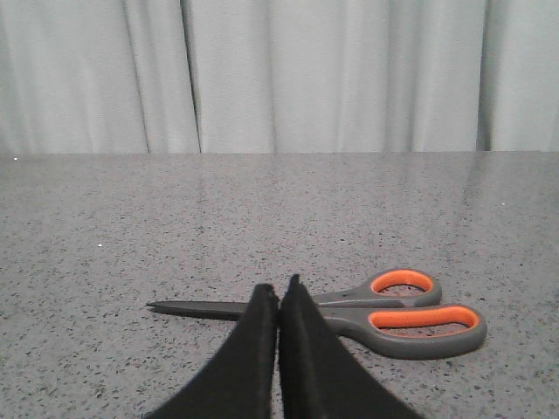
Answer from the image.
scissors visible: Yes
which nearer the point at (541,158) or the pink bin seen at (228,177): Not in view
